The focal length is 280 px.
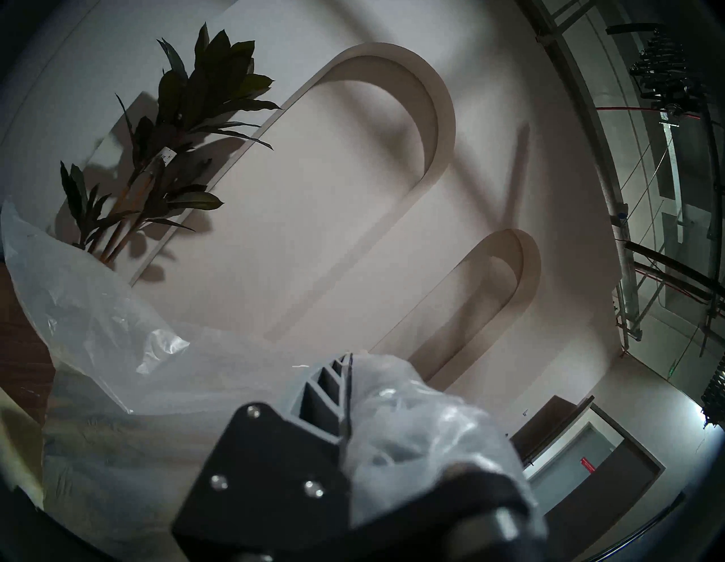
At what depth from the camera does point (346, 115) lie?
1.404 meters

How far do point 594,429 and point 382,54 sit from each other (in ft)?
21.208

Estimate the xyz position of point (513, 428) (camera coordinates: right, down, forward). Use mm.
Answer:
(1837, 1762, 2965)

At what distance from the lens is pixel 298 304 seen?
165.5 cm

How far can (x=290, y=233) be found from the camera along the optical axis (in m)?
1.542

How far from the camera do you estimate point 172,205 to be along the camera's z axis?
43.59 inches

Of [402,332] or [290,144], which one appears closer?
[290,144]

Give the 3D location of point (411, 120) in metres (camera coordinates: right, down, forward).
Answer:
(0.311, -0.901, 1.502)

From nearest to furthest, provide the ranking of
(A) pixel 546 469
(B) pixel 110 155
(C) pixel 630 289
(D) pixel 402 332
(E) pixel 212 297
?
(B) pixel 110 155
(E) pixel 212 297
(D) pixel 402 332
(C) pixel 630 289
(A) pixel 546 469

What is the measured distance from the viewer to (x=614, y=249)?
214.3 cm

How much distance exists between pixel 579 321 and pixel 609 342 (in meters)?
1.414

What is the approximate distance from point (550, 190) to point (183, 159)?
213.0 centimetres

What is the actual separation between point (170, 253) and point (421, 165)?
1514mm

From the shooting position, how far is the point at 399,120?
58.43 inches

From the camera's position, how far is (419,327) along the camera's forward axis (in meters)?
2.035

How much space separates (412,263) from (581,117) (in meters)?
1.693

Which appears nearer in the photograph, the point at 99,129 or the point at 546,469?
the point at 99,129

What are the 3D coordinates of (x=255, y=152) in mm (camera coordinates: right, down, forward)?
(-520, -645, 1353)

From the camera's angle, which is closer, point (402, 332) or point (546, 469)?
point (402, 332)

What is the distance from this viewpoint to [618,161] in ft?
10.488

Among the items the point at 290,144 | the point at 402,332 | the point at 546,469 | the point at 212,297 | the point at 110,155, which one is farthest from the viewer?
the point at 546,469

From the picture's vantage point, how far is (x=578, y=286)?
2.127m

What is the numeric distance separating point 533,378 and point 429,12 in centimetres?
287.5
